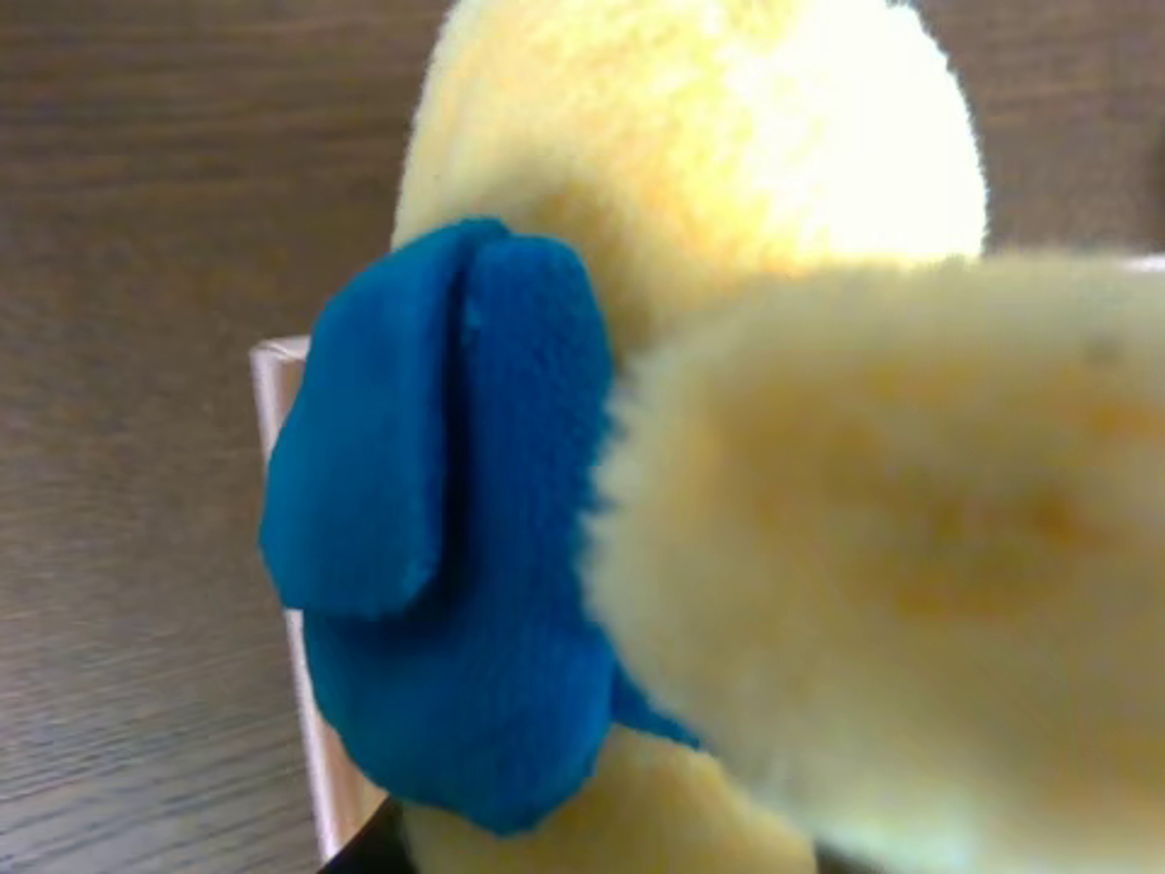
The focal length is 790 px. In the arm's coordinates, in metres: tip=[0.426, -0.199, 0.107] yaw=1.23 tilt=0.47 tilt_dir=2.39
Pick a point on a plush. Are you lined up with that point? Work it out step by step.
Plush: at (821, 530)
Going straight down, the gripper lands at: (592, 717)
Error right in the picture ≈ 0.008 m
Error up in the picture ≈ 0.028 m
Picture right, in the arm's axes = (cos(yaw), sin(yaw)) = (cos(1.23), sin(1.23)) = (0.334, 0.942)
Picture up, in the arm's axes = (-sin(yaw), cos(yaw)) = (-0.942, 0.334)
Move = error right × picture right + error up × picture up = 0.008 × (0.334, 0.942) + 0.028 × (-0.942, 0.334) = (-0.024, 0.017) m
Target = tip + move = (0.426, -0.199) + (-0.024, 0.017) = (0.402, -0.182) m
Length of the move = √((-0.024)² + 0.017²) = 0.029 m
Lined up (within 0.02 m)? 0.029 ≥ 0.02, so no
